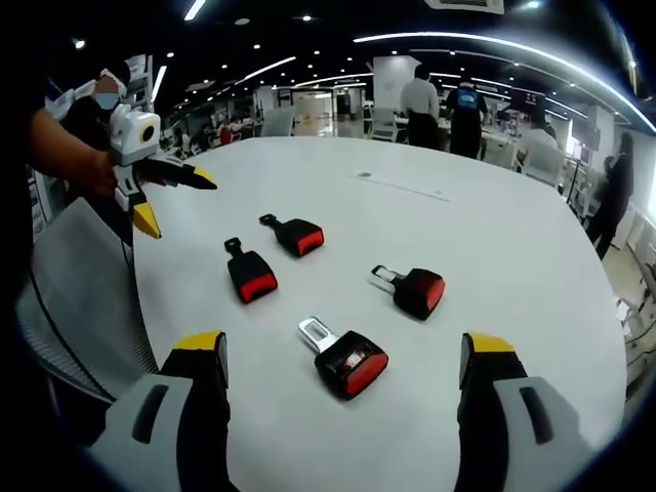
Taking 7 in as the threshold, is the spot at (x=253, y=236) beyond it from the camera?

yep

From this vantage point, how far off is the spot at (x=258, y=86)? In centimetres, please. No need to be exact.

I'd estimate 534 cm.

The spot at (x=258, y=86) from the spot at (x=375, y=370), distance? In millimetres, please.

I'd say 7683 mm.

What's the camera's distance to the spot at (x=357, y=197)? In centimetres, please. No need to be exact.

I'd say 51 cm.

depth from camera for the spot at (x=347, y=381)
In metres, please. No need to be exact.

Its depth is about 0.15 m.

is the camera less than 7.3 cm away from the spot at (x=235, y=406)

nope

